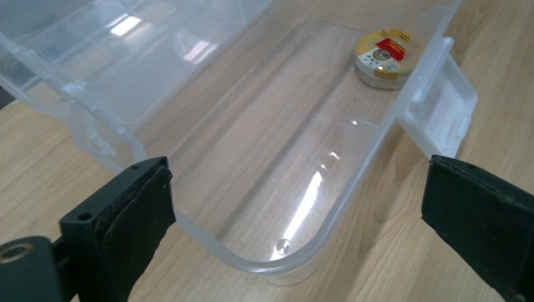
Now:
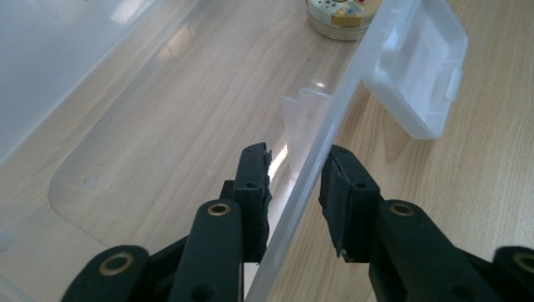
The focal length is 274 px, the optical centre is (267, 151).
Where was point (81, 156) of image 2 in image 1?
[169, 152]
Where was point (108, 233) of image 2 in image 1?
[184, 206]
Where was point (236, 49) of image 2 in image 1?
[288, 87]
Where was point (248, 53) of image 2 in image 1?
[297, 90]
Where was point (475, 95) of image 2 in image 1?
[475, 136]
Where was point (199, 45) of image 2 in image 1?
[261, 82]
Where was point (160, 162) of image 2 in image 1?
[225, 162]
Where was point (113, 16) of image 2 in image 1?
[201, 57]
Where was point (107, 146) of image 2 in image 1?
[188, 147]
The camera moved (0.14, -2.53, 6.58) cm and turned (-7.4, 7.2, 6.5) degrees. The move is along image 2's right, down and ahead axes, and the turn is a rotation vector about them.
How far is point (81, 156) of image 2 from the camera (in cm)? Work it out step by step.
Same point in image 1: (169, 152)
Lens distortion: small
With the camera's turn undone = (169, 152) rotated by (7.4, -7.2, -6.5) degrees = (126, 129)
Disparity in x = 126 - 81 = 45 px
Pixels from centre = 126 - 267 = -141 px
Depth = (focal length × move right - pixels from centre × move ahead) / disparity = (274 × 0.14 - (-141) × 6.58) / 45 = (38.36 - (-927.78)) / 45 = 966.14 / 45 = 21.5 cm
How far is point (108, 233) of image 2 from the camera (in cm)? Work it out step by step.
Same point in image 1: (184, 206)
Lens distortion: small
With the camera's turn undone = (184, 206) rotated by (7.4, -7.2, -6.5) degrees = (152, 183)
Disparity in y = 183 - 233 = -50 px
Pixels from centre = 183 - 151 = 32 px
Depth = (focal length × move down - pixels from centre × move ahead) / disparity = (274 × (-2.53) - 32 × 6.58) / (-50) = (-693.22 - 210.56) / (-50) = -903.78 / (-50) = 18.1 cm
